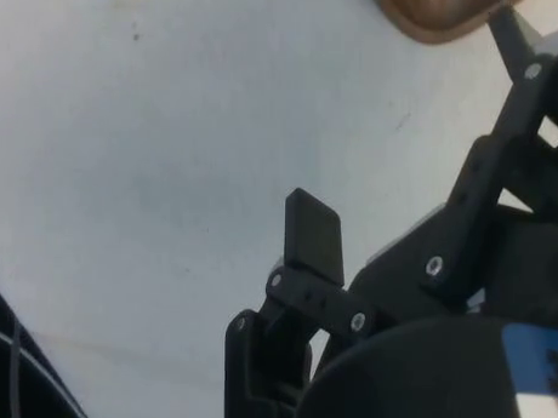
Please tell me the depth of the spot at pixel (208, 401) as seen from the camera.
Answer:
around 0.626 m
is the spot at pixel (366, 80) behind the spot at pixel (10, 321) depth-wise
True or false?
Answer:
false
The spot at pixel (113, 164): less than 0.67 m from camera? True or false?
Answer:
true
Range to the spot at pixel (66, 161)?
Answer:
around 0.432 m
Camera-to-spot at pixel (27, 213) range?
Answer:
around 0.473 m
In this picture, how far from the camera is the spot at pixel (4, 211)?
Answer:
around 0.475 m
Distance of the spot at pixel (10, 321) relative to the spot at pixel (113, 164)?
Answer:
around 0.218 m
